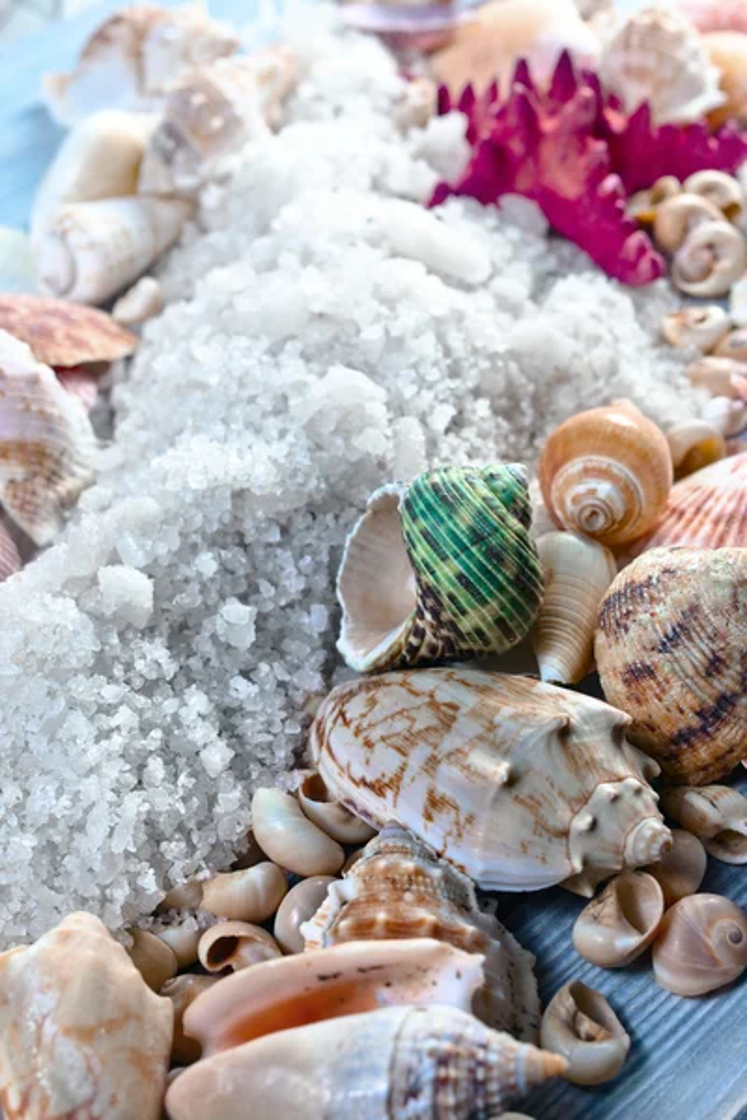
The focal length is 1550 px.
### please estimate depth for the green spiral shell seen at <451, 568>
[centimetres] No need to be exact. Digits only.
31

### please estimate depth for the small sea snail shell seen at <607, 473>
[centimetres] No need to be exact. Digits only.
35

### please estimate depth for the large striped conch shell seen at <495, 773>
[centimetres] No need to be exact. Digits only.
29

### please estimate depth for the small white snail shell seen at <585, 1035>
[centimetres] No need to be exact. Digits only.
28

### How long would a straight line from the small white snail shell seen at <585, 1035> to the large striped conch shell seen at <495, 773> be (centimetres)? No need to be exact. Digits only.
5

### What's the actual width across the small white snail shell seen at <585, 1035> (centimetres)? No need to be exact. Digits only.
2

